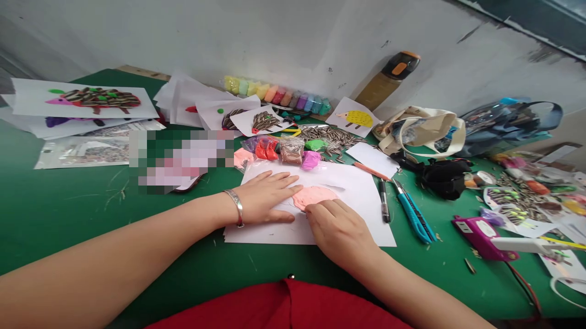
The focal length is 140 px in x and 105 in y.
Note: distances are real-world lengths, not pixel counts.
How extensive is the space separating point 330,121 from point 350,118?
0.061 metres

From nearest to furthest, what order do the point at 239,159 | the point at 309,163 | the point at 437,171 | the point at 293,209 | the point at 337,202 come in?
1. the point at 337,202
2. the point at 293,209
3. the point at 239,159
4. the point at 309,163
5. the point at 437,171

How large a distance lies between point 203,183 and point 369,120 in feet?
1.637

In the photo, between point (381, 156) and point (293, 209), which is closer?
point (293, 209)

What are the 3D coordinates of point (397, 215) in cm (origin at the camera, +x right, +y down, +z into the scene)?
(22.9, 14.6, 30.5)

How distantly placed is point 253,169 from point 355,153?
0.290 metres

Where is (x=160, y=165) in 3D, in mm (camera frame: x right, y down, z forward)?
(-218, 1, 236)

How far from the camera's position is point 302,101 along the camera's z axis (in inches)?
16.52

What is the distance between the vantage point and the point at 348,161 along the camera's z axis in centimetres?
37.5

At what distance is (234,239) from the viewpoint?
20.5cm

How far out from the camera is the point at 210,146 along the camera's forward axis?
11.00 inches

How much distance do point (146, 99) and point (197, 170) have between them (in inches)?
9.10

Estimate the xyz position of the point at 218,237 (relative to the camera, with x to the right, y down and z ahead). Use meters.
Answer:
(-0.105, 0.140, 0.205)

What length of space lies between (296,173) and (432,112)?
431 millimetres

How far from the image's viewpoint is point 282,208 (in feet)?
0.819

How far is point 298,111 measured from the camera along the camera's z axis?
471mm

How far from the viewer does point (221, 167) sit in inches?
11.41

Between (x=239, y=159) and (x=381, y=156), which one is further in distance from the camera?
(x=381, y=156)

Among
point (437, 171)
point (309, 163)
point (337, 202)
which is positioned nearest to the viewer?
point (337, 202)

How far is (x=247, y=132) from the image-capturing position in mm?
330

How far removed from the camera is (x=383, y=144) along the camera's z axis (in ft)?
1.397

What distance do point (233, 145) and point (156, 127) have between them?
15.0cm

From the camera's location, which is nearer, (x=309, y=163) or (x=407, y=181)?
(x=309, y=163)
